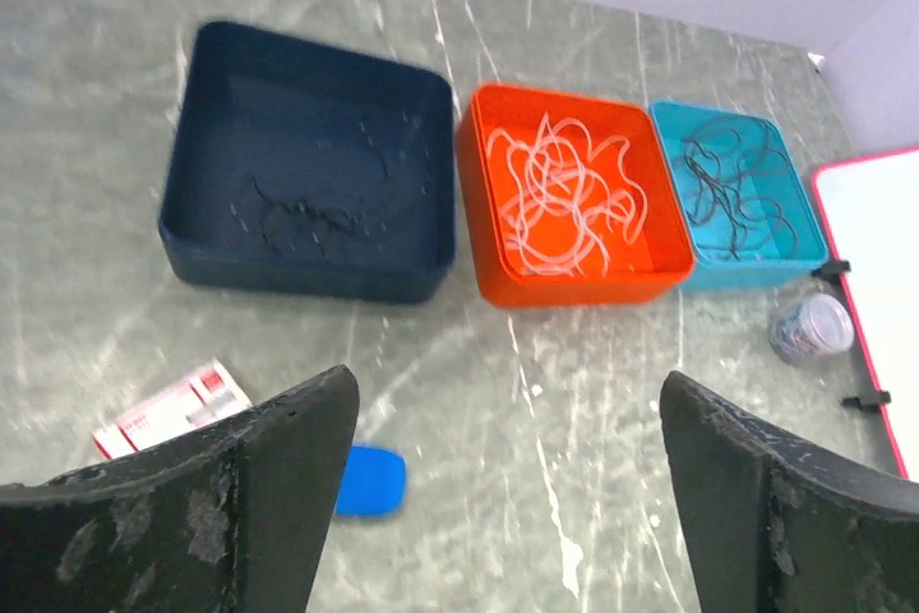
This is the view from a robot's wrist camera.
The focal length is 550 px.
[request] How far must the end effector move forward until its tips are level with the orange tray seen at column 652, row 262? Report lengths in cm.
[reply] 29.6
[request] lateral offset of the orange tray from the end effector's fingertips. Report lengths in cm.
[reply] 12.3 right
